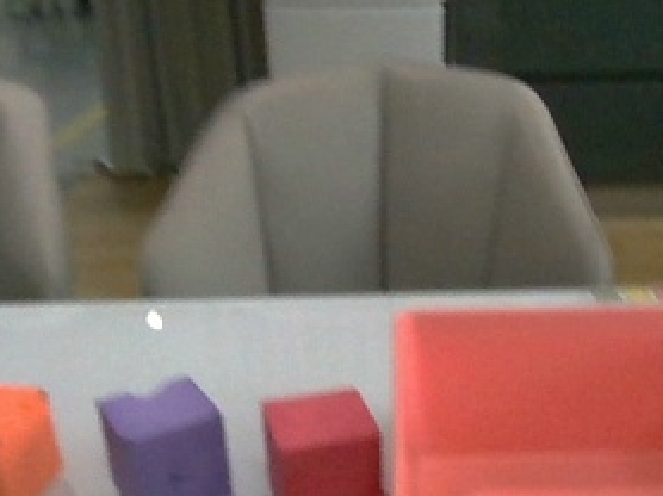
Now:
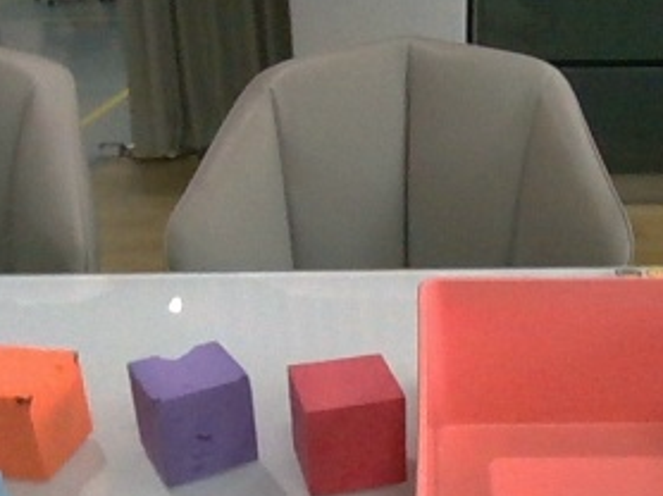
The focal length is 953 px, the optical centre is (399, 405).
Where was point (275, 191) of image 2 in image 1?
[250, 216]
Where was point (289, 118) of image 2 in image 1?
[264, 142]
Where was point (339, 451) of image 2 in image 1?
[314, 489]
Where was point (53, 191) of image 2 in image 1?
[24, 218]
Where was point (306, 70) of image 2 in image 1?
[280, 93]
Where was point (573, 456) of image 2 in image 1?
[553, 489]
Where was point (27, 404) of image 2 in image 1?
out of view
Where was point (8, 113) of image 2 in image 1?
out of view
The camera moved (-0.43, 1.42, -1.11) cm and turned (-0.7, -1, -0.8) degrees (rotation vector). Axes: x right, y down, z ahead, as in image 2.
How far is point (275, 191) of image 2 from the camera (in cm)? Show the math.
In image 1: (250, 216)
Lens distortion: small
Corrected for the turn = (250, 216) rotated by (0.7, 1, 0.8) degrees = (269, 202)
Shift in y = 202 - 191 = 11 px
Pixels from centre = 202 - 405 = -203 px
Depth = (focal length × move down - pixels from centre × move ahead) / shift = (953 × 1.42 - (-203) × (-1.11)) / 11 = (1353.26 - 225.33) / 11 = 1127.93 / 11 = 102.5 cm
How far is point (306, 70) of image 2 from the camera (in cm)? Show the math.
In image 1: (280, 93)
Lens distortion: small
Corrected for the turn = (280, 93) rotated by (0.7, 1, 0.8) degrees = (301, 79)
Shift in y = 79 - 70 = 9 px, too small to triangulate
Depth ≈ 100.3 cm
